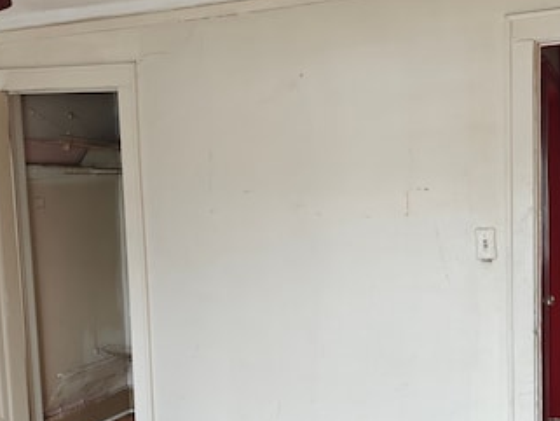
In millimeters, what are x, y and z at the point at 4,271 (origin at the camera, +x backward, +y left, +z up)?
(-3820, 1453, -324)

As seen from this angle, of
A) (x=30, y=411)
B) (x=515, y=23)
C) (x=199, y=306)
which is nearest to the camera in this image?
(x=515, y=23)

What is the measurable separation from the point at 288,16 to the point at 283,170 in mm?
664

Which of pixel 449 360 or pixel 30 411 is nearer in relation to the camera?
pixel 449 360

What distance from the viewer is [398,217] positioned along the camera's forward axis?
301 cm

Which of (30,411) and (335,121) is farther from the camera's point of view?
(30,411)

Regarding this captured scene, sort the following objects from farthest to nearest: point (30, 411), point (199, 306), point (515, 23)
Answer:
point (30, 411)
point (199, 306)
point (515, 23)

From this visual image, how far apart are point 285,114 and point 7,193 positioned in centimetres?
165

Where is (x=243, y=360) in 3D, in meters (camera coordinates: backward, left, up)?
(-3.34, 0.17, -0.70)

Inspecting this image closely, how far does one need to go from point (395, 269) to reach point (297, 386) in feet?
2.33

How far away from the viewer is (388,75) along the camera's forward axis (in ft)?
9.89

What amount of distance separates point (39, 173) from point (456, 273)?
8.39ft

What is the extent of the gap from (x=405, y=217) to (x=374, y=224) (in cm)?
14

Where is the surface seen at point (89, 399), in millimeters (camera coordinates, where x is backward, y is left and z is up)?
(-4548, 1205, -1196)

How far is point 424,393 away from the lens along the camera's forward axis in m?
2.98

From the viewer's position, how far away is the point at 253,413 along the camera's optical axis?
10.9 feet

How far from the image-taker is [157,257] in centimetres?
352

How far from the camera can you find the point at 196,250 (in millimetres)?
3428

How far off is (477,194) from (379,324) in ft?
2.23

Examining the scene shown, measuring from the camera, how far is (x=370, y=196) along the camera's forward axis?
3.06 metres

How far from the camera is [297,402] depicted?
3.24 m

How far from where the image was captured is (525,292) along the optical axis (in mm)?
2795

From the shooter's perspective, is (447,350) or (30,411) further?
(30,411)
